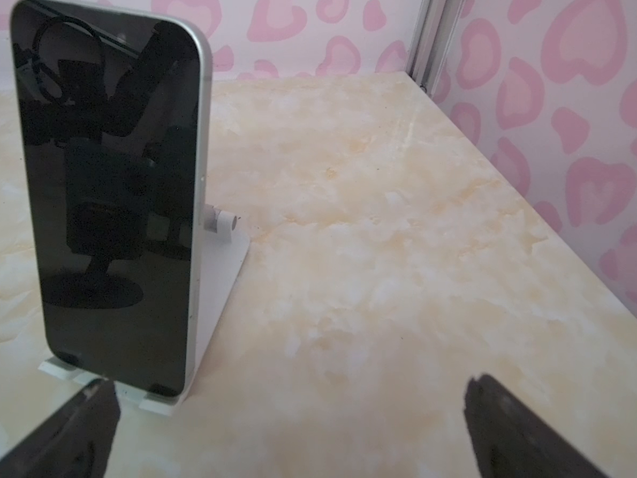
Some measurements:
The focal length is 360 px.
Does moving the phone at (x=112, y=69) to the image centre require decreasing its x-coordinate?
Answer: no
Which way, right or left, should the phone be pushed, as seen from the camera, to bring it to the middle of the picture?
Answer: right
